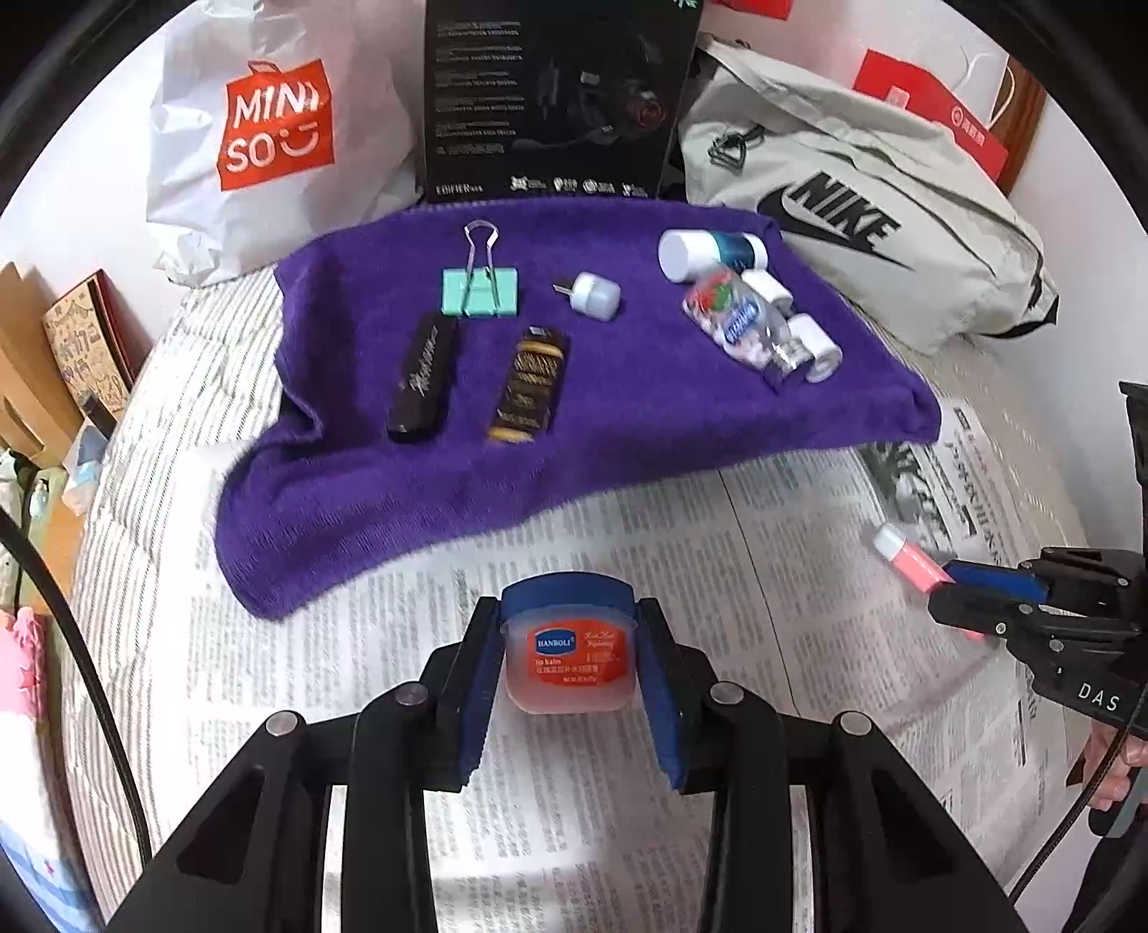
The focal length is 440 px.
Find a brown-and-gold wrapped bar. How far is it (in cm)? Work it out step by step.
Location: (529, 383)
Edge pixels: (505, 379), (558, 396)
Apparent size = sqrt((558 - 505)**2 + (396 - 379)**2) = 56 px
Physical size ~ 2.5 cm
Depth = focal length * physical size / apparent size = 440 * 2.5 / 56 = 19.6 cm
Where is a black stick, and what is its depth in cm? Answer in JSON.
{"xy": [424, 377], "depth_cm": 18.8}
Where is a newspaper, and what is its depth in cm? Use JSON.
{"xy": [646, 531], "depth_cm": 17.9}
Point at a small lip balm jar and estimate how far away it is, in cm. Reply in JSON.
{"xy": [570, 649], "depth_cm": 10.2}
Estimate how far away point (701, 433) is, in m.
0.165
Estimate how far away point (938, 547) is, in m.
0.191
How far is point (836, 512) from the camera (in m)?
0.194
